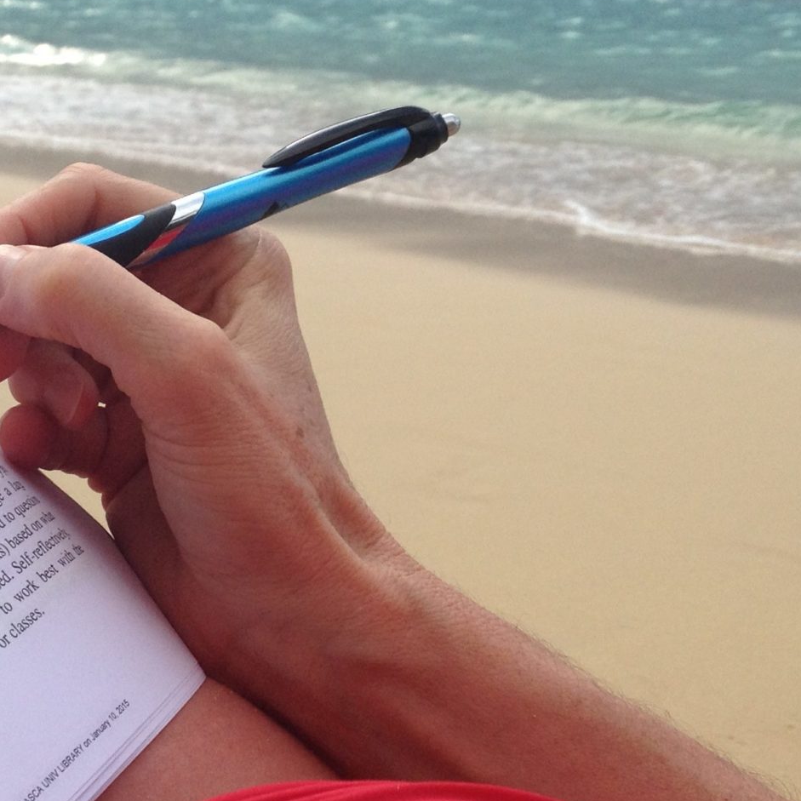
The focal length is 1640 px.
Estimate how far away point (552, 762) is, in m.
0.308
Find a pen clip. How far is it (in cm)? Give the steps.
Pixel: (347, 134)
Edge pixels: (262, 167), (430, 110)
Span in pixels = √((430 - 262)² + (167 - 110)²) = 177 px
Real span ≈ 4.0 cm
Depth = focal length · real span / span in pixels = 1640 · 4.0 / 177 = 37.1 cm
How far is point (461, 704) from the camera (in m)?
0.315
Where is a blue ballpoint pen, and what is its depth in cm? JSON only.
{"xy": [249, 195], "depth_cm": 35.1}
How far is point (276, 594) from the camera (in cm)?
32.5
